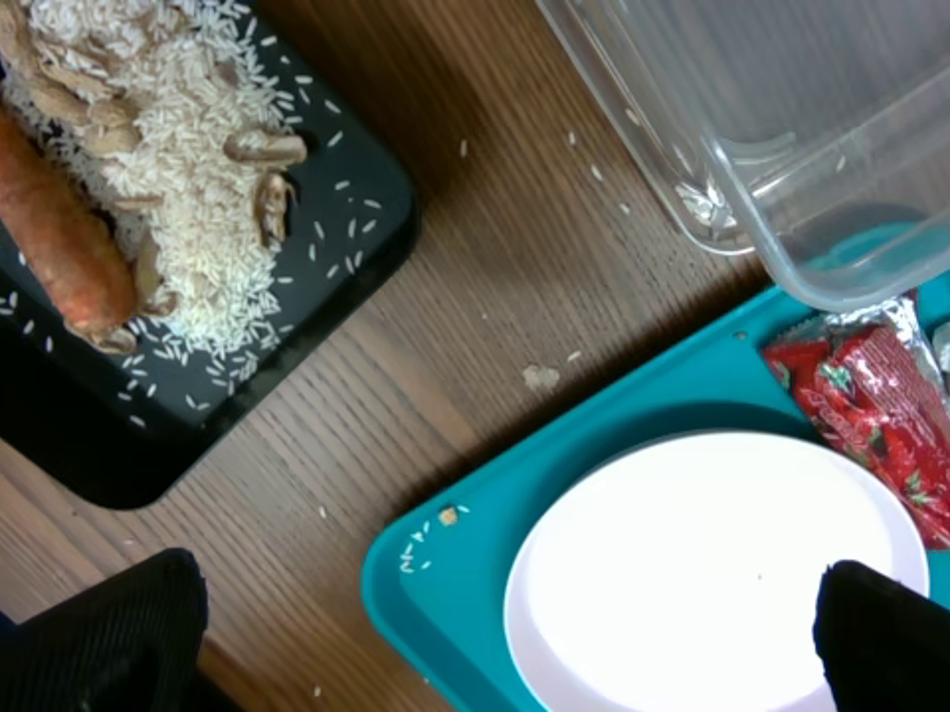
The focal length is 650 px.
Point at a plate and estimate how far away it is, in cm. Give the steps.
Pixel: (675, 556)
Edge pixels: (513, 571), (927, 571)
Apparent span = 927 - 513 = 414 px
True span: about 17.9 cm
Distance = focal length * true span / apparent span = 650 * 17.9 / 414 = 28.1 cm
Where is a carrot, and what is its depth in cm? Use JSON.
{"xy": [60, 234], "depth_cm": 22.4}
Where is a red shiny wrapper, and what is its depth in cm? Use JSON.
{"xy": [848, 368], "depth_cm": 23.8}
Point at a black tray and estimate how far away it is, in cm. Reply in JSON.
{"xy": [38, 394], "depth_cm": 26.6}
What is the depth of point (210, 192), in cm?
23.8
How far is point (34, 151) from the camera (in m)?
0.231
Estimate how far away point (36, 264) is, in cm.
22.4
